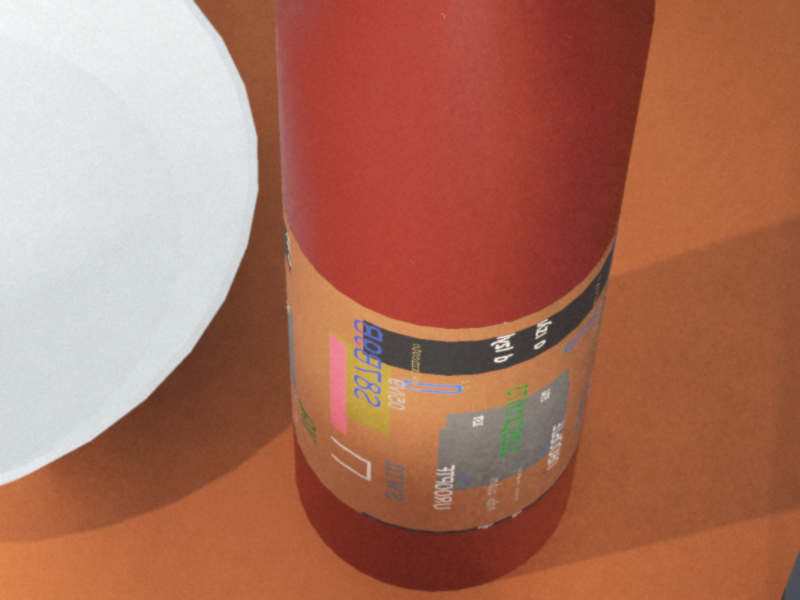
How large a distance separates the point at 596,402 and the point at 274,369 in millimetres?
104

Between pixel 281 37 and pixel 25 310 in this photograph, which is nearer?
pixel 281 37

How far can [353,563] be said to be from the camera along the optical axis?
701mm

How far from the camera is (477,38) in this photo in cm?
48.9

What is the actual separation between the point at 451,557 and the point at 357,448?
62 mm

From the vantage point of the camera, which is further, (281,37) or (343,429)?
(343,429)

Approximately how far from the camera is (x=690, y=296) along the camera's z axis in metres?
0.758

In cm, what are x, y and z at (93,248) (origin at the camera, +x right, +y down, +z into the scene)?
(-10.2, -1.7, 75.9)

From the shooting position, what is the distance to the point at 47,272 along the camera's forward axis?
753mm

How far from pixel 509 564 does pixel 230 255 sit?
12.9 centimetres

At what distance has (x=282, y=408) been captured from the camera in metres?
0.732

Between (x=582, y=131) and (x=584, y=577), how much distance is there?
22.7 cm

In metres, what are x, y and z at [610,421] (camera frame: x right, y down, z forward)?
(0.067, 0.039, 0.732)

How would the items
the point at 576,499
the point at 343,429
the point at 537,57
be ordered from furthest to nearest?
the point at 576,499, the point at 343,429, the point at 537,57

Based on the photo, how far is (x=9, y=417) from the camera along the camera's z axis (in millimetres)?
724

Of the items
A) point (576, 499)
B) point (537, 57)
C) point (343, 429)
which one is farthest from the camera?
point (576, 499)

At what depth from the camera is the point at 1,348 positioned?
2.420 ft

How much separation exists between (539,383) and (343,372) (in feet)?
0.171

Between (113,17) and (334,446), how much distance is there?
21.1cm

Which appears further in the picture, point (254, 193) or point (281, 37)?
point (254, 193)

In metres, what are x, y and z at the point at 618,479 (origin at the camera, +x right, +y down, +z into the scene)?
(0.069, 0.057, 0.721)

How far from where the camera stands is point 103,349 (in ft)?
2.422

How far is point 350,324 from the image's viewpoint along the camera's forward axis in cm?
58.2
